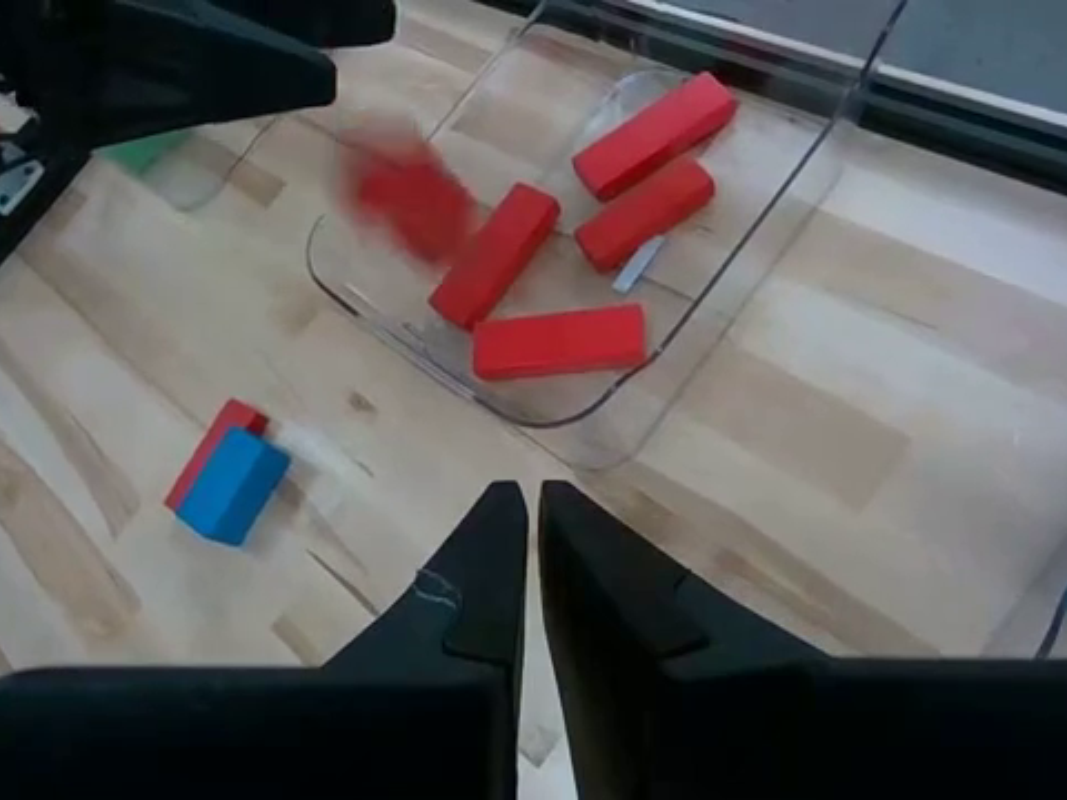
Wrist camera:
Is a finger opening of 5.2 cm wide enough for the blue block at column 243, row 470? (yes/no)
yes

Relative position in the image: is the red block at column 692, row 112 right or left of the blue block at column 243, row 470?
right

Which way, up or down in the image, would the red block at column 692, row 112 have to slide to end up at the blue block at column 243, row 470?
down

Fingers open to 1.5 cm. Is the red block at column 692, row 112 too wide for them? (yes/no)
yes

